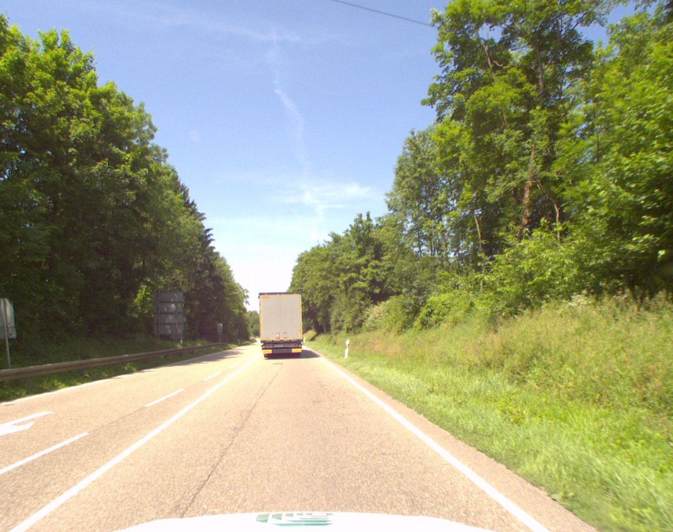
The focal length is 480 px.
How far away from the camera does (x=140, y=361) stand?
2784 cm

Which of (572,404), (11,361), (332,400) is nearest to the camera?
(572,404)

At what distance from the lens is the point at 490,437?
6.34m

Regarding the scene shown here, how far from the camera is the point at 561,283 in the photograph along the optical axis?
47.5 feet

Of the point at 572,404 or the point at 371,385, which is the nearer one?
the point at 572,404

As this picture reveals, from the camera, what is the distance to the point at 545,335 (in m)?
11.0

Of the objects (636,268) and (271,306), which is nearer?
(636,268)

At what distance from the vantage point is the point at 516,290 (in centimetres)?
1711

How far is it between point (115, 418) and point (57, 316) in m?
19.4

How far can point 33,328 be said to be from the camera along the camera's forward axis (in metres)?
20.3

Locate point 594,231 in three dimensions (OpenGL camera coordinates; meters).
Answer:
(5.90, 0.70, -12.01)

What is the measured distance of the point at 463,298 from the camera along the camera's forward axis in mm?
20682

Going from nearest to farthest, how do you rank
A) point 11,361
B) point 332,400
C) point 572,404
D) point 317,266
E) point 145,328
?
point 572,404
point 332,400
point 11,361
point 145,328
point 317,266

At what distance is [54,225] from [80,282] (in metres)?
3.56

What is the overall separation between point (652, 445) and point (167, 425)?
22.5ft

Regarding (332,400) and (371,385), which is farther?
(371,385)

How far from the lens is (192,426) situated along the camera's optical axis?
297 inches

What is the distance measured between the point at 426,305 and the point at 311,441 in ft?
58.9

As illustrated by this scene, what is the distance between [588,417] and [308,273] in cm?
6759

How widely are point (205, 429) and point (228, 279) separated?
6606 centimetres

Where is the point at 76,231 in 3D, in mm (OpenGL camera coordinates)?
(-14938, 1946, -26482)

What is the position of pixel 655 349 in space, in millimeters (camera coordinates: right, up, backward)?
(4703, -1273, -7583)

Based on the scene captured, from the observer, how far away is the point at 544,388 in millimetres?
9770
